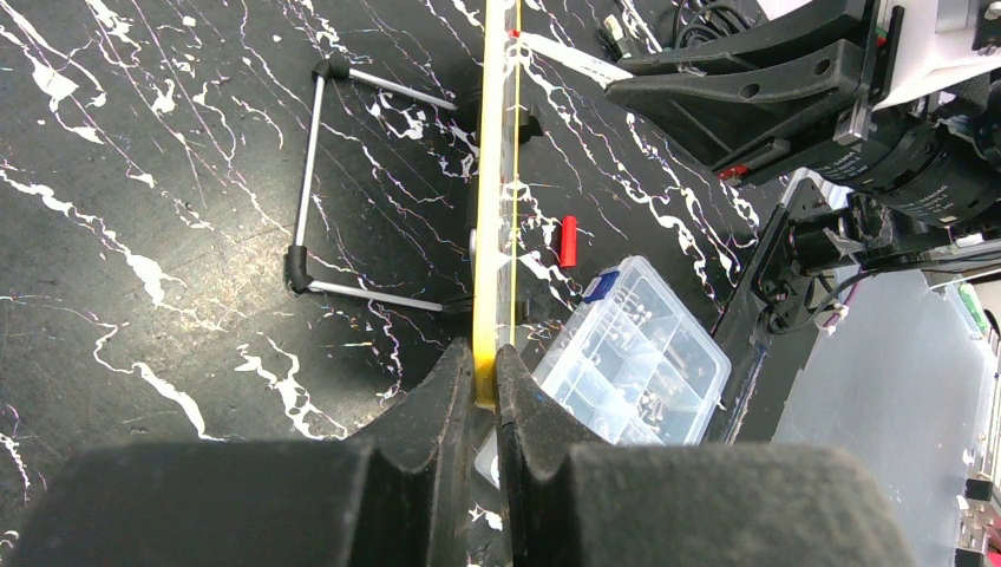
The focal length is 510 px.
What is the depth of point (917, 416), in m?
0.663
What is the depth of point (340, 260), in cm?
31.8
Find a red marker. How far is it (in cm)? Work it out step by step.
Pixel: (568, 236)
Edges: (567, 216), (567, 267)
Span in the image = 267 - 216 = 51 px
True span ~ 4.1 cm
Depth = focal length * true span / span in the image = 510 * 4.1 / 51 = 41.0 cm
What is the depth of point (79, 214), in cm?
25.5
